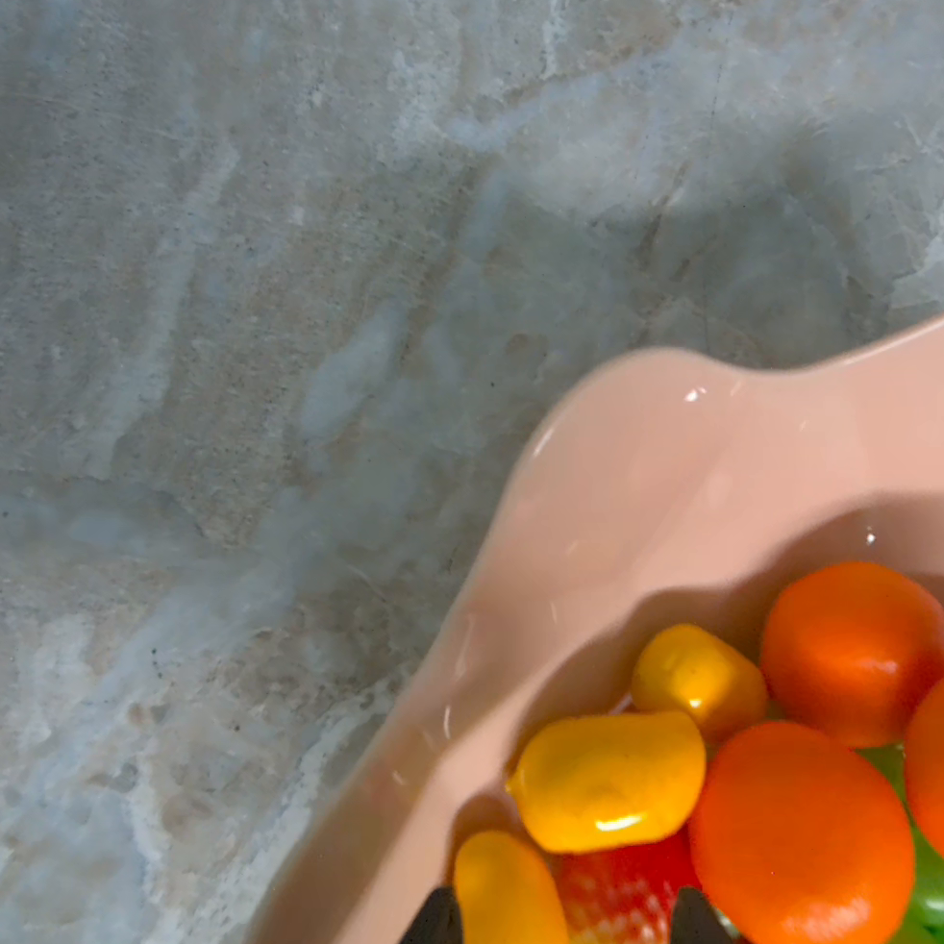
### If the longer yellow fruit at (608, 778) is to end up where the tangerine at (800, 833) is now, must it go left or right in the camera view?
Right

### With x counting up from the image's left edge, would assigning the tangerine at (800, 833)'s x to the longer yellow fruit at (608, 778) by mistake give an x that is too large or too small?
Too large

